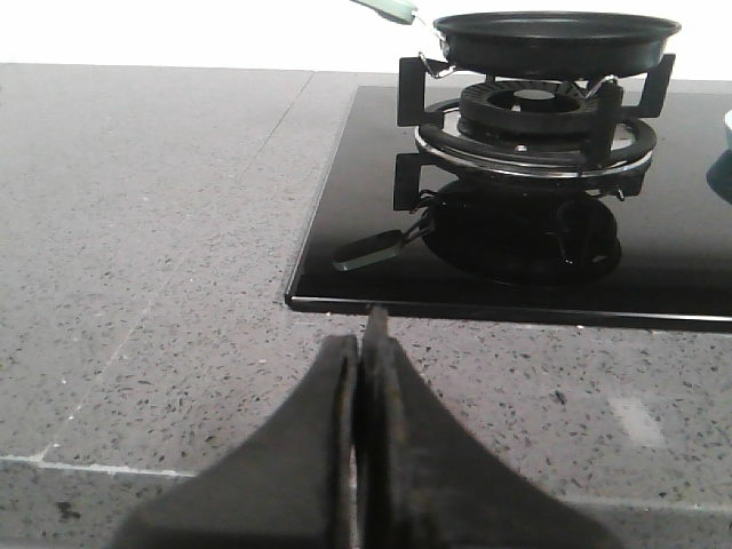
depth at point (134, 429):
18.6 centimetres
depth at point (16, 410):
19.3 centimetres
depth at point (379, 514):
7.9 centimetres
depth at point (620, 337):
23.0 centimetres
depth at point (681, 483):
16.8 centimetres
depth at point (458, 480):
6.7 centimetres
